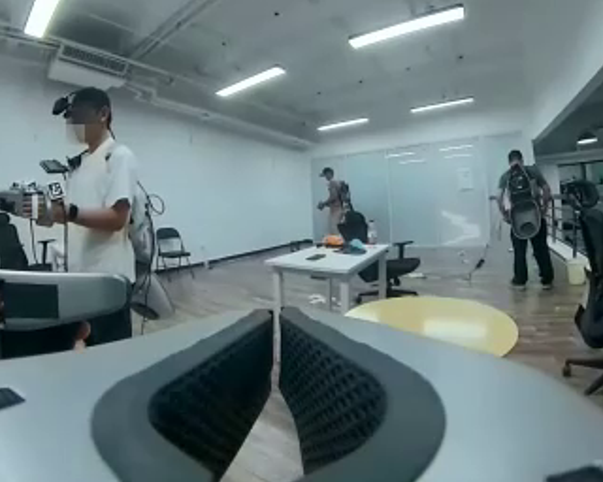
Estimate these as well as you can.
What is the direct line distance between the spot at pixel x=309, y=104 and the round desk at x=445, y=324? 22.0 ft or so.
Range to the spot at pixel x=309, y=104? It's 21.6 ft away.
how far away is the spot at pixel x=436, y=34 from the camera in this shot Somewhere near 11.5 ft.
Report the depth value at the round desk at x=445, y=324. About 3.3 ft from the camera.
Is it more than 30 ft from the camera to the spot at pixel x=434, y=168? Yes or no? no
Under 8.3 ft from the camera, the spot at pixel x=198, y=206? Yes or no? no
